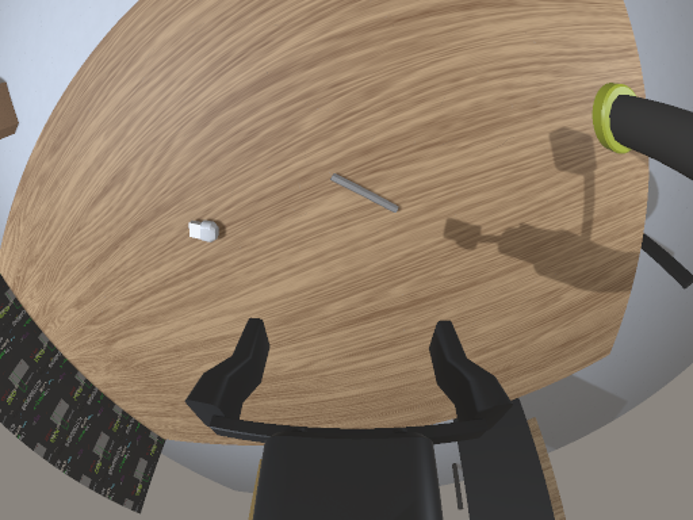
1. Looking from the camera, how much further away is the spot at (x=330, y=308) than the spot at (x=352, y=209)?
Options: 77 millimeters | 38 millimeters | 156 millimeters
77 millimeters
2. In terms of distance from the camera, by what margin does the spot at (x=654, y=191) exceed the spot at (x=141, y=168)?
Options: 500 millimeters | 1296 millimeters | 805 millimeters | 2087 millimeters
500 millimeters
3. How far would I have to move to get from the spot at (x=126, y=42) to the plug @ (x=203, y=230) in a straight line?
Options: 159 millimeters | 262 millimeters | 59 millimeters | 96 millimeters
262 millimeters
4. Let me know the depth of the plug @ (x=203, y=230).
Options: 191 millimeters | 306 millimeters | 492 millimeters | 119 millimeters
306 millimeters
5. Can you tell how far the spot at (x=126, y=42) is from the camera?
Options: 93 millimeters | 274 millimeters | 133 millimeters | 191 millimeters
191 millimeters
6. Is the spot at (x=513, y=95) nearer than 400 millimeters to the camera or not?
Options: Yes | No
Yes
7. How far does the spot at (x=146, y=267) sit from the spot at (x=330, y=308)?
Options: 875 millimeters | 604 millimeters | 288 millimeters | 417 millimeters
288 millimeters
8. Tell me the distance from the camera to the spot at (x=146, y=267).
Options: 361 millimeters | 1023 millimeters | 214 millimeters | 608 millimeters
361 millimeters
